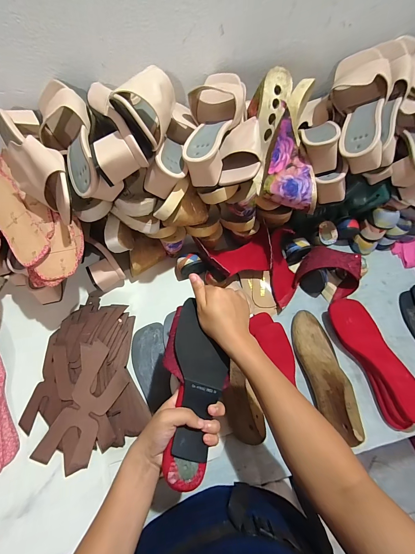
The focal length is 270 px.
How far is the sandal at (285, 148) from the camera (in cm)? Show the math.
Opposite edges: (280, 67), (283, 206)
Actual size ≈ 26.2 cm
Apparent size = √((283 - 280)² + (206 - 67)²) = 139 px
Depth = focal length × actual size / apparent size = 270 × 26.2 / 139 = 50.9 cm
